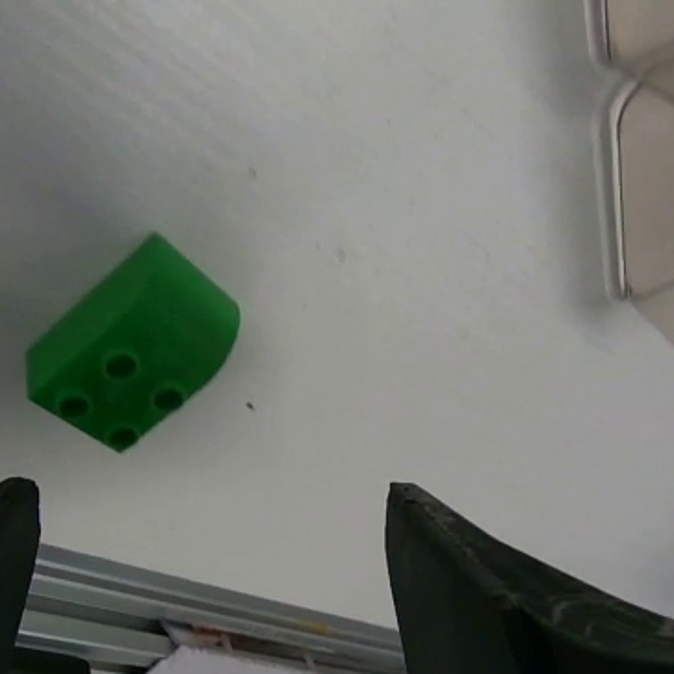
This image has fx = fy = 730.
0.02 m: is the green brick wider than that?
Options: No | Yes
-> Yes
